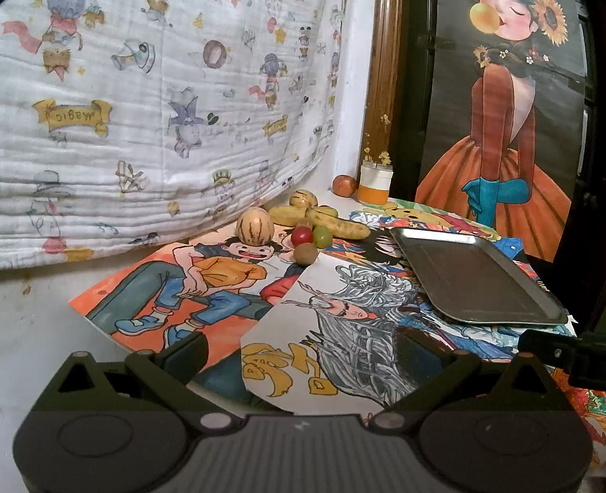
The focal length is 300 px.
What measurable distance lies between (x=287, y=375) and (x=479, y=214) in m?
0.965

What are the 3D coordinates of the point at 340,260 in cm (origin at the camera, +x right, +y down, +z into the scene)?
(4.6, 1.7, 36.3)

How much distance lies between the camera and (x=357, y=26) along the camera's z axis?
26.50 inches

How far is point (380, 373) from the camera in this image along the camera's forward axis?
0.562ft

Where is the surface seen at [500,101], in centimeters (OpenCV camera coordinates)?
(65.1, -49.0, 73.6)

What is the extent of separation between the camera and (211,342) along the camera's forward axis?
0.628 feet

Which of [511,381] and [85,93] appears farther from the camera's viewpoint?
[85,93]

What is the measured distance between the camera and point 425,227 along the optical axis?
21.28 inches

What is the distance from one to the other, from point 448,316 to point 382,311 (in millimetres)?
72

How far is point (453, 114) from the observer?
0.823 m

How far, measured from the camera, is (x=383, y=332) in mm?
226

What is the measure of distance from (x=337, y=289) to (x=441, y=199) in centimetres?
80.1

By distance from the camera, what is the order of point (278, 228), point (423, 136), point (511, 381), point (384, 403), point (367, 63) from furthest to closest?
point (423, 136) → point (367, 63) → point (278, 228) → point (384, 403) → point (511, 381)

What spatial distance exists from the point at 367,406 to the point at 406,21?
102.8cm

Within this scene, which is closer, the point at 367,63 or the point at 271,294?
the point at 271,294

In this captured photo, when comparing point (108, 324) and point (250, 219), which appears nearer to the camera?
point (108, 324)

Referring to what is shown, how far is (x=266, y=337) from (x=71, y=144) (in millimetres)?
211

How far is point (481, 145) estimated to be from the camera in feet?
2.670

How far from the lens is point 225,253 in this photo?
0.345 meters

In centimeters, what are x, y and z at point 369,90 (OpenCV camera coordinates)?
(18.2, -43.3, 72.6)

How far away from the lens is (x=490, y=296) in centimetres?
31.6

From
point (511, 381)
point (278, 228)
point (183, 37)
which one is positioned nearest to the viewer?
point (511, 381)

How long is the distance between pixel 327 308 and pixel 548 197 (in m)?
0.984
